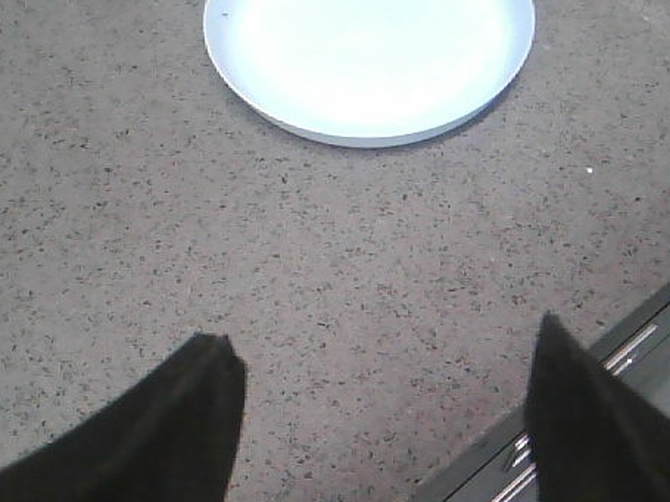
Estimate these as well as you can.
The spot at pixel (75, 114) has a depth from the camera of 39.8 cm.
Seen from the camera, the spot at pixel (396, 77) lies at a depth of 39.2 cm.
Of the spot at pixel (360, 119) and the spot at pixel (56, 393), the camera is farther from the spot at pixel (360, 119).
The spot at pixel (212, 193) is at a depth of 36.5 cm.
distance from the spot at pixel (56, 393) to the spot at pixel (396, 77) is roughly 22.8 cm
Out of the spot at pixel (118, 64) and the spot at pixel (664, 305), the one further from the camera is the spot at pixel (118, 64).
